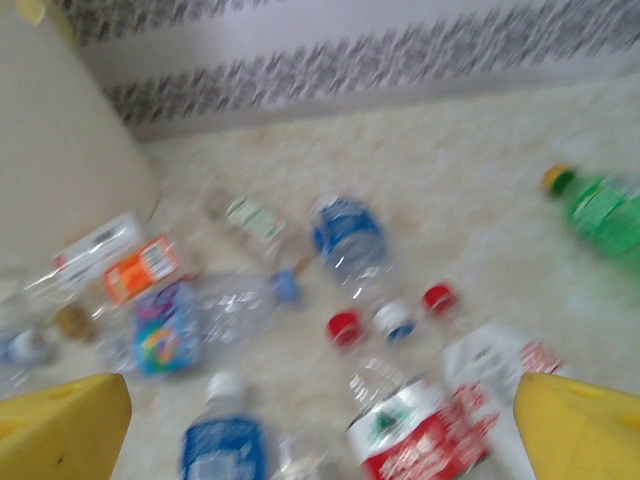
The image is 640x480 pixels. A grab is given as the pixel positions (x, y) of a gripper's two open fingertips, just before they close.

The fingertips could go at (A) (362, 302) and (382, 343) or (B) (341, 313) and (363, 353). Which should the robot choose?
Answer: B

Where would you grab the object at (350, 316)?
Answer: [[337, 306], [357, 368]]

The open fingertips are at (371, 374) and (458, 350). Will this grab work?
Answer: No

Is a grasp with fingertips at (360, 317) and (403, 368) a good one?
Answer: No

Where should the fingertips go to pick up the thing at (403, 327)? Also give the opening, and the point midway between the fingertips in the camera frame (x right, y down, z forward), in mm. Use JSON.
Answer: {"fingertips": [[381, 300], [408, 362]], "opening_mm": 63, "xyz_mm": [65, 75, 345]}

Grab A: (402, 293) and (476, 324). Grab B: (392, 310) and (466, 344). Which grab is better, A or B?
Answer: A

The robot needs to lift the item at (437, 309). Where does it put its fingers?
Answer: [[415, 303], [463, 310]]

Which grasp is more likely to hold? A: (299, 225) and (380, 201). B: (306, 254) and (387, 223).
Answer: B

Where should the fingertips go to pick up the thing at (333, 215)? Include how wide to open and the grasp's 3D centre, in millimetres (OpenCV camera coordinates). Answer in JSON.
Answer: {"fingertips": [[305, 253], [391, 227]], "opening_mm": 89, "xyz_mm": [28, -4, 394]}

